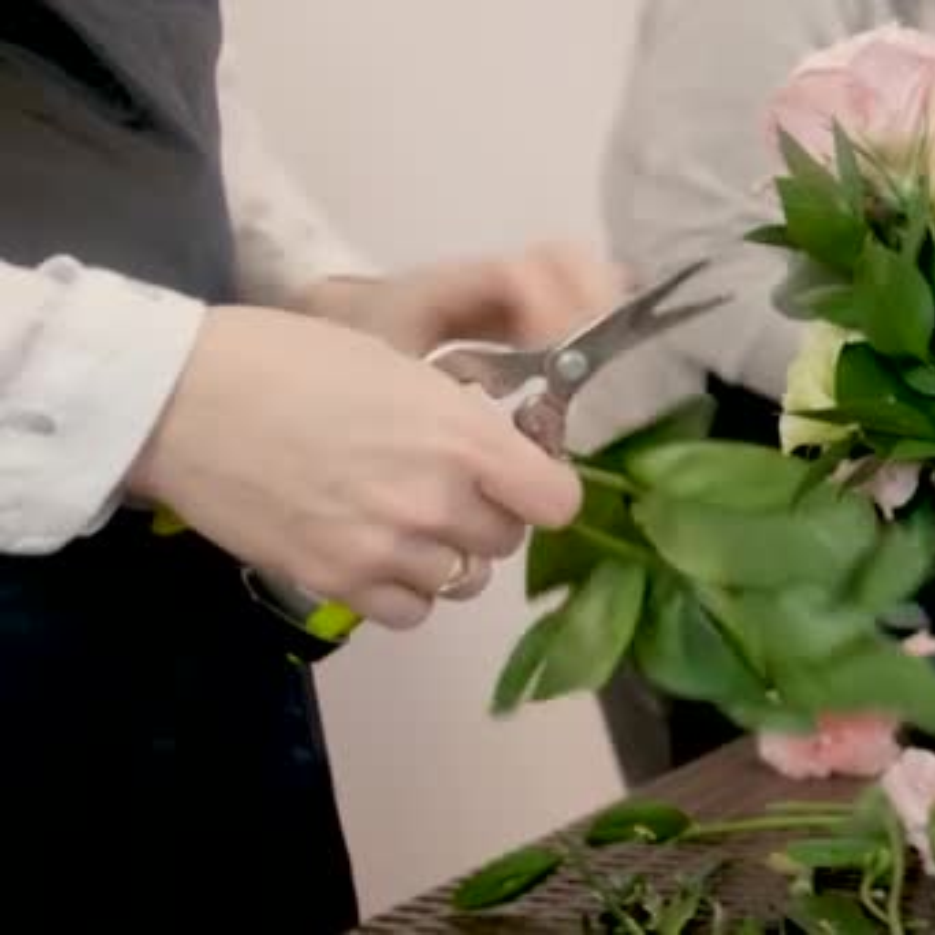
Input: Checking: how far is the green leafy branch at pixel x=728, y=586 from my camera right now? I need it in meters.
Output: 0.95 m
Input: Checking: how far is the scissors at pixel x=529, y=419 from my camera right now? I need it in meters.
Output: 0.98 m
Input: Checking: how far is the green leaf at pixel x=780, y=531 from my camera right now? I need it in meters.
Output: 0.96 m
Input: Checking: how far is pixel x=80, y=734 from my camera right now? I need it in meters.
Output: 1.18 m
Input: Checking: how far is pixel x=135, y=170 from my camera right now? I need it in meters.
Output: 1.19 m
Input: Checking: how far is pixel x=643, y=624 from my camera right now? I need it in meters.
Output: 0.96 m
